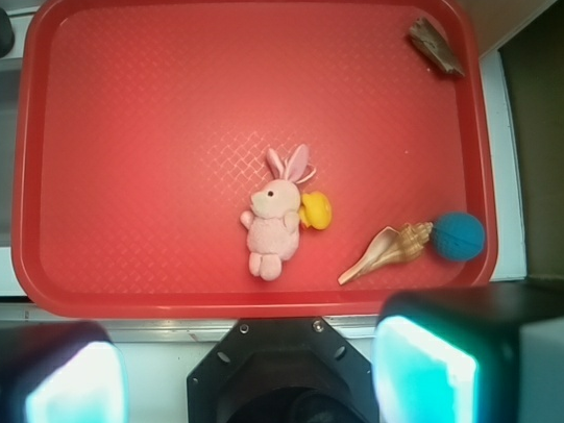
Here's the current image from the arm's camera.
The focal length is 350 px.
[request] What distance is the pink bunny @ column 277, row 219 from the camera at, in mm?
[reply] 301
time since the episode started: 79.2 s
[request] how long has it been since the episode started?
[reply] it's been 79.2 seconds since the episode started.
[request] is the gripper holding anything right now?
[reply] no, nothing
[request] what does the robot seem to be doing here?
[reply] picking up or sorting small objects
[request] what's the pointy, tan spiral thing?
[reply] a seashell
